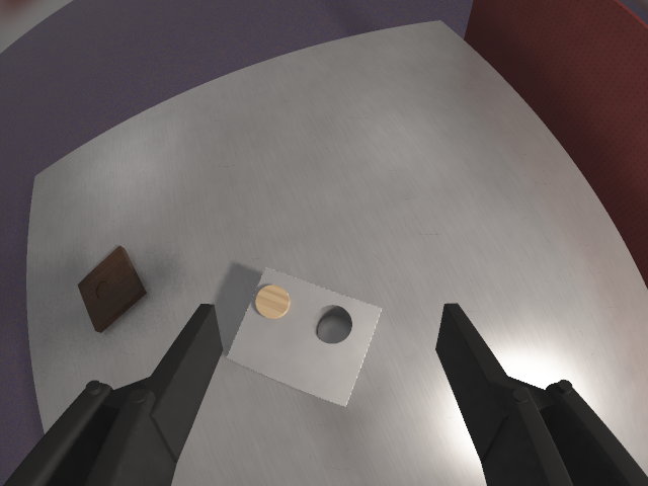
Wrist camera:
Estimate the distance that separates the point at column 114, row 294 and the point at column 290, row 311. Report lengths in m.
0.223 m.

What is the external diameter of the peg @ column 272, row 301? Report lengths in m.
0.029 m.

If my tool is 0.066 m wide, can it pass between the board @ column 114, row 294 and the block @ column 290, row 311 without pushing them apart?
Yes.

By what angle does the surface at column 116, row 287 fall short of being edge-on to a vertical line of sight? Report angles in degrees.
90°.

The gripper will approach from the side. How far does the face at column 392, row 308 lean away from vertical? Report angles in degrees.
90°.

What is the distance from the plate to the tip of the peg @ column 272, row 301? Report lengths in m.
0.006 m.

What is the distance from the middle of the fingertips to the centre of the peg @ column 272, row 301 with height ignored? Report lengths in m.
0.072 m.

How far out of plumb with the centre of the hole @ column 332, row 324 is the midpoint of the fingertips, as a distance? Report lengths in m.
0.026 m.

